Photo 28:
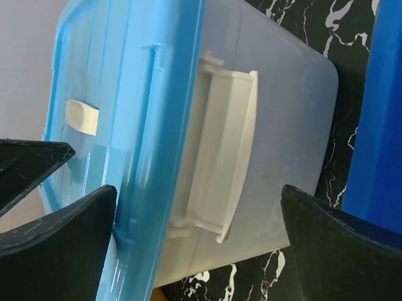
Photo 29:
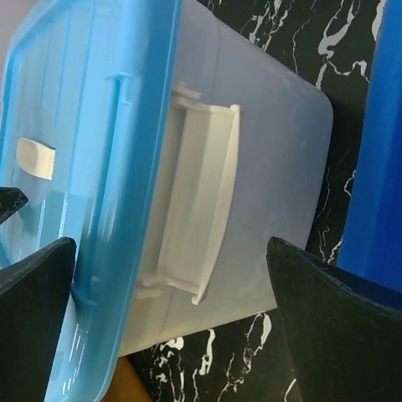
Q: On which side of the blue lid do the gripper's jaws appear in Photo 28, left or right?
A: right
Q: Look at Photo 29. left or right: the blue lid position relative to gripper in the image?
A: left
